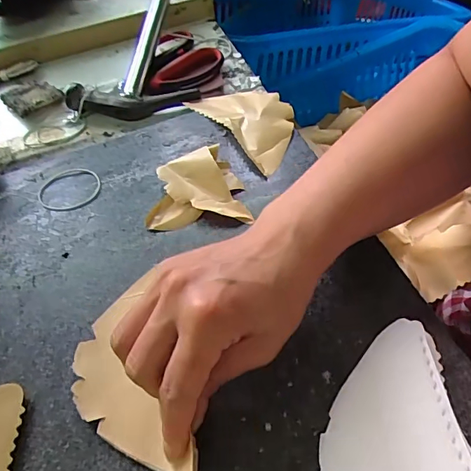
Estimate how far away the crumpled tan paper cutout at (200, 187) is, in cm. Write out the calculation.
Endpoints: (146, 218), (254, 219)
Real size ≈ 9.3 cm
Size in the image = √((254 - 146)² + (219 - 218)²) = 108 px
Focal length ≈ 450 px
Distance = focal length × real size / size in the image = 450 × 9.3 / 108 = 38.8 cm
